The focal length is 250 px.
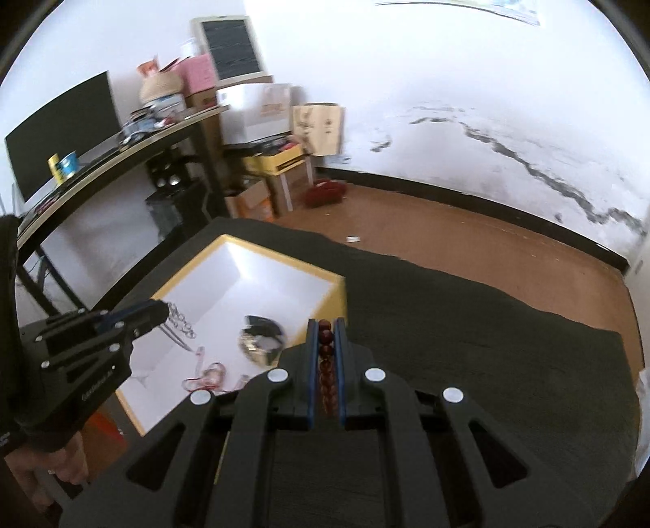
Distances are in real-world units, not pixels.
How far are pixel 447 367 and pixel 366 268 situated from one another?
241 mm

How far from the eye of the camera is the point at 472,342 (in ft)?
1.08

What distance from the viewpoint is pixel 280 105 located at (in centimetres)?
126.2

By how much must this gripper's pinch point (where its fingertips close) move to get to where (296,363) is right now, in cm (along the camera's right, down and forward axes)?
(-1.2, 0.0, -4.1)

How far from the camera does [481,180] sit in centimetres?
120.8

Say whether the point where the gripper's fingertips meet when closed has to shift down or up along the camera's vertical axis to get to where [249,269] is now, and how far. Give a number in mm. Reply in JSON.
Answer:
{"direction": "up", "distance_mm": 31}

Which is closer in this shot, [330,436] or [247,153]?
[330,436]

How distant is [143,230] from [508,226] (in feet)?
7.15

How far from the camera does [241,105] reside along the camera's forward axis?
1.05 metres

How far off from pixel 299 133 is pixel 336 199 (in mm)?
521

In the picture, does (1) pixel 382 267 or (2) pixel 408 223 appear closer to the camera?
(1) pixel 382 267

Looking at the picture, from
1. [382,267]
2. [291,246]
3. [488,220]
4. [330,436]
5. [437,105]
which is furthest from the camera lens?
[488,220]

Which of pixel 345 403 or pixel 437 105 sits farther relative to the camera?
pixel 437 105

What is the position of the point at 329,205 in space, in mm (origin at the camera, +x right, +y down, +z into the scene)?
(20, -387, 1549)

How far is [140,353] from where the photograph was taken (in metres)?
0.31

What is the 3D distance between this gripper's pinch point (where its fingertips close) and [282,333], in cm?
24.4

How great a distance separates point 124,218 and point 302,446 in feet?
4.65

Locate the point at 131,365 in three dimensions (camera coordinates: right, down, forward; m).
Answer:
(-0.326, 0.166, 0.295)

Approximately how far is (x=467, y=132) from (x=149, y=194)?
5.999 ft

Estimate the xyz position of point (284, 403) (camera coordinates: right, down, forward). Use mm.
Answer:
(-13, 43, 69)

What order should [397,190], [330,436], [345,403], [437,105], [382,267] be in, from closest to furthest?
[345,403]
[330,436]
[382,267]
[437,105]
[397,190]

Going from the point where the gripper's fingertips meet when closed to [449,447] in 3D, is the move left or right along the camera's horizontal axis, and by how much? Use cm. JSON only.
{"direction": "right", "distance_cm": 3.3}

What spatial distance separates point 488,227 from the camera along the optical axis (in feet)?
4.04

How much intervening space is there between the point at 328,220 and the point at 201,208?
0.71m

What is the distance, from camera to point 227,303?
43.9 centimetres

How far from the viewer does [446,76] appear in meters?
0.92

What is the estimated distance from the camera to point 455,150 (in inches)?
46.86
